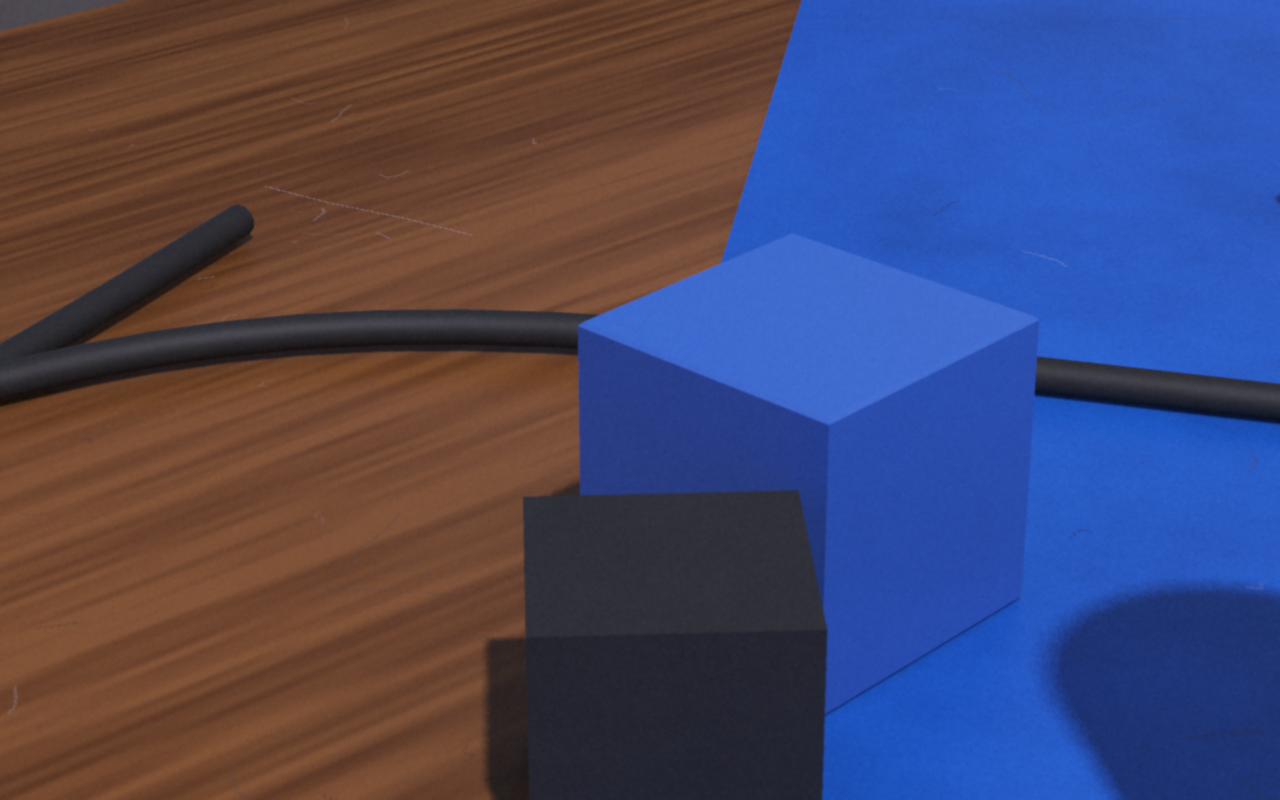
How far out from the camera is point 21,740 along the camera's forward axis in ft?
1.34

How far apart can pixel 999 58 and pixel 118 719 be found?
333 millimetres

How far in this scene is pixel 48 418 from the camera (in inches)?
19.78

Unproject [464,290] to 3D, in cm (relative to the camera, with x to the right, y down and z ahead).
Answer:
(-3.4, -2.1, 55.3)

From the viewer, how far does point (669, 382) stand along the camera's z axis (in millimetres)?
408

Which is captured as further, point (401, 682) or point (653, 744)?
point (401, 682)

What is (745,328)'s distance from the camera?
1.364 feet

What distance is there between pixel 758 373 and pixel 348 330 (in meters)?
0.14

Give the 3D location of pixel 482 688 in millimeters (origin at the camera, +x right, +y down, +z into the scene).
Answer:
(-23, 43, 420)

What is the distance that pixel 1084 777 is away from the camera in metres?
0.40

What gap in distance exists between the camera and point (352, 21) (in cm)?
70.5

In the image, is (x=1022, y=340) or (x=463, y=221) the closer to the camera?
(x=1022, y=340)

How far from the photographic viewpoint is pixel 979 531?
42.5 centimetres

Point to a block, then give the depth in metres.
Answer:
[836,425], 0.390 metres

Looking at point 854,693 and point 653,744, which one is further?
point 854,693

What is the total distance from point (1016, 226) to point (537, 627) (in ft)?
0.81

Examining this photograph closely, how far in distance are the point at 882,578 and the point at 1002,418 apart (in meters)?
0.03

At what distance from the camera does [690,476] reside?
41.2 centimetres
